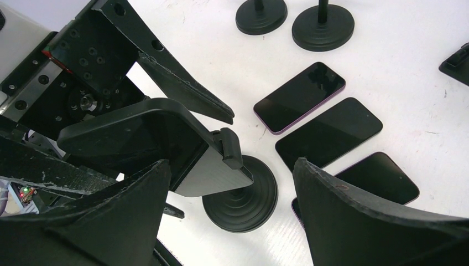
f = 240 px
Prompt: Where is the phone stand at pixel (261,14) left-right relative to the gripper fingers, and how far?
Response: 57 millimeters to the right

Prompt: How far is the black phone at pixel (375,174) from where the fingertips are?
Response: about 249 millimeters

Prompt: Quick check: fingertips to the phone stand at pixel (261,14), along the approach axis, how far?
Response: about 435 millimeters

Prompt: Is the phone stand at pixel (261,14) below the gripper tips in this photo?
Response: no

